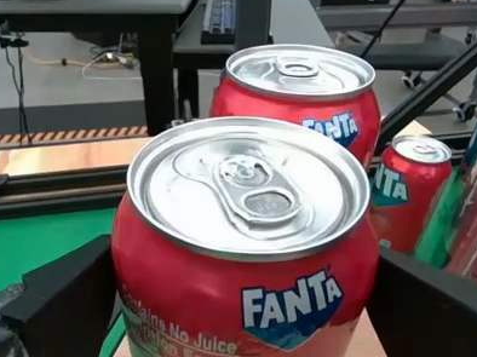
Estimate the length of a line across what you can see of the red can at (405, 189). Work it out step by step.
Actual span ≈ 6.3 cm
Opposite edges: (376, 176), (435, 204)
Span in pixels = √((435 − 376)² + (204 − 176)²) = 65 px
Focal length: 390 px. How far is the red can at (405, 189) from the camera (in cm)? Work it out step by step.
Depth = focal length × actual span ÷ span in pixels = 390 × 6.3 ÷ 65 = 37.8 cm
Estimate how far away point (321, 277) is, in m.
0.077
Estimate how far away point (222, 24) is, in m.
0.891
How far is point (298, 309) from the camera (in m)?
0.077
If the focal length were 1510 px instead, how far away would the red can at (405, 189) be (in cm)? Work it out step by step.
Depth = focal length × actual span ÷ span in pixels = 1510 × 6.3 ÷ 65 = 146.4 cm
